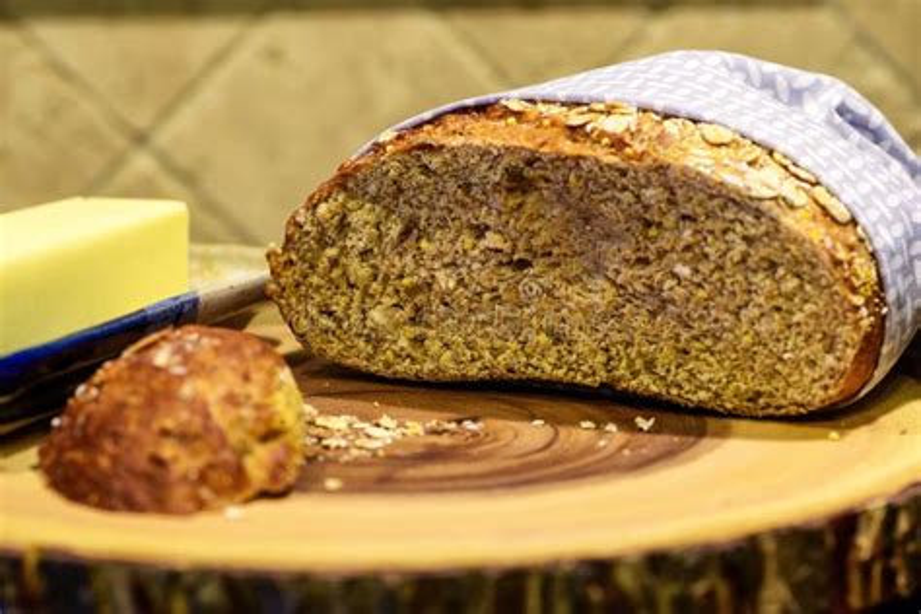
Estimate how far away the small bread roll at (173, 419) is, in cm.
58.8
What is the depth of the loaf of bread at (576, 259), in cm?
67.5
